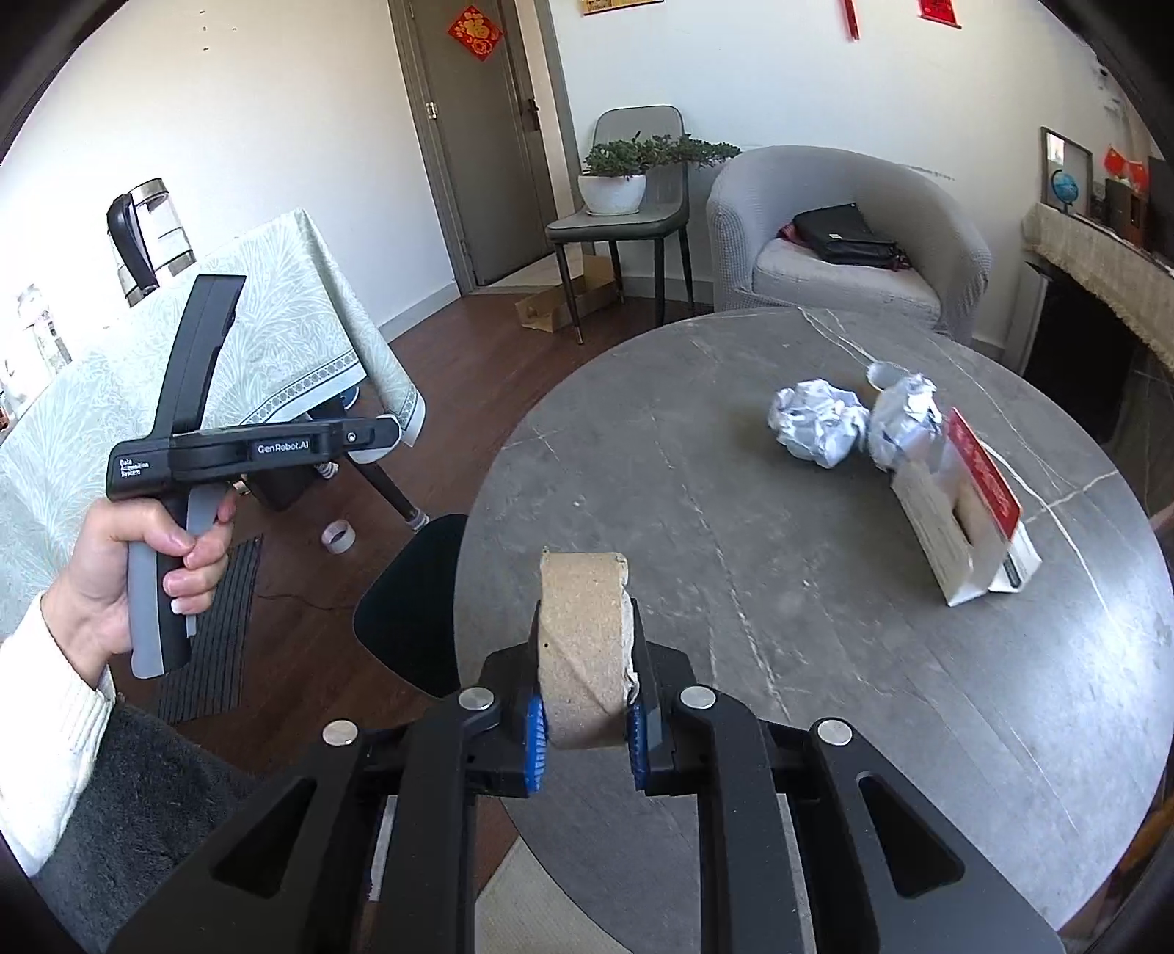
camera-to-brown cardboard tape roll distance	9.0 cm
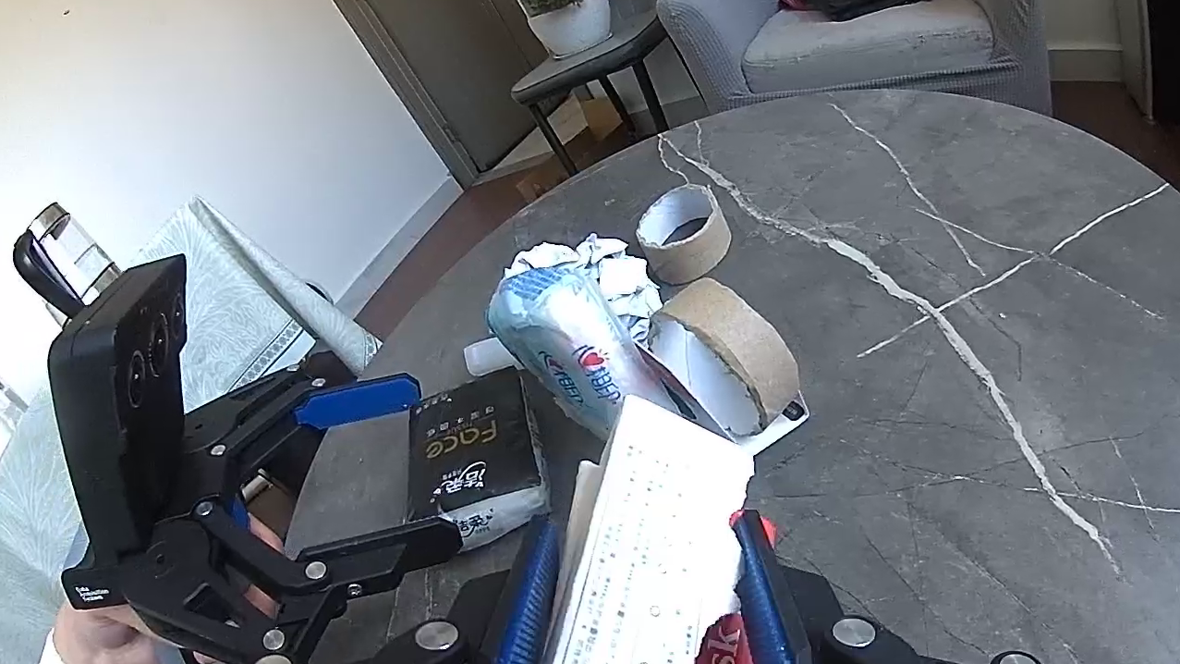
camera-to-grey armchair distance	69.8 cm
